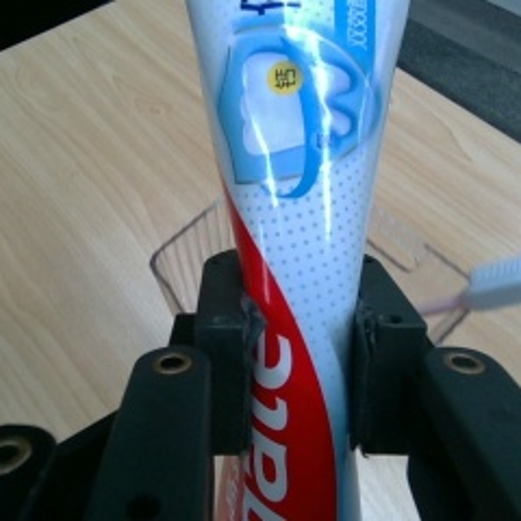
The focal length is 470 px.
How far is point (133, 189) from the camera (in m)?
0.36
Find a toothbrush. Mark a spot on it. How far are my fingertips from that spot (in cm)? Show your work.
Where the fingertips would meet: at (283, 287), depth ≈ 11.2 cm
Toothbrush: at (498, 285), depth ≈ 16.8 cm
Forward = object depth − fingertip depth = 16.8 − 11.2 = 5.6 cm
Right of the fingertips ≈ 8.1 cm
Down from the fingertips ≈ 0.3 cm
Total distance = √(forward² + right² + down²) = √(5.6² + 8.1² + 0.3²) = 9.9 cm
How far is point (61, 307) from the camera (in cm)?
31.0
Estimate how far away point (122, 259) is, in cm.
32.9
